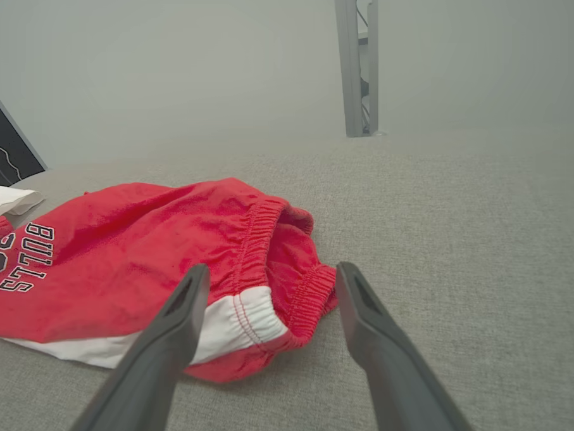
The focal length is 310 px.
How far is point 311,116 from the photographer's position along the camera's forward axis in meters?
0.68

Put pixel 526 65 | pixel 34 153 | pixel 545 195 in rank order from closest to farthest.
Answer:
pixel 545 195 → pixel 526 65 → pixel 34 153

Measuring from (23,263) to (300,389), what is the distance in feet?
0.74

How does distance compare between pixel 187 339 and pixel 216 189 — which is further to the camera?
pixel 216 189

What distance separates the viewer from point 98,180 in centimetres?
44.1

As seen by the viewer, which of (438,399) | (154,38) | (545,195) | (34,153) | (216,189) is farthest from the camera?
(34,153)

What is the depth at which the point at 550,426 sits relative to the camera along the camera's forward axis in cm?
13.0

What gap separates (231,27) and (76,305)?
0.59 meters

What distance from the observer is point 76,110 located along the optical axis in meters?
0.78

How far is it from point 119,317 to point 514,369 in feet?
0.65

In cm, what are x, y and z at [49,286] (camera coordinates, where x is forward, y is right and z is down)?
(21.0, -17.1, 5.1)

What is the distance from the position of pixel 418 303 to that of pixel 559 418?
7.5cm

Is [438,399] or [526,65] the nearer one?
[438,399]

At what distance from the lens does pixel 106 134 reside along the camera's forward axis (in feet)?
2.67

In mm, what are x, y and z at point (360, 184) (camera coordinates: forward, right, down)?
(298, 68, -29)

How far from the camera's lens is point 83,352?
0.17m

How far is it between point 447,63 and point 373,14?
15.8 centimetres

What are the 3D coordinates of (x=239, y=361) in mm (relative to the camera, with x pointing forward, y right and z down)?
(133, -21, 63)

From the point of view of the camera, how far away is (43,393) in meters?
0.18

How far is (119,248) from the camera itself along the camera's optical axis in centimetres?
22.3

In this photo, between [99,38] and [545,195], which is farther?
[99,38]

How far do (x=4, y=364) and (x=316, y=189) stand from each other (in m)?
0.28

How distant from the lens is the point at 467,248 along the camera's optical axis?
8.40 inches
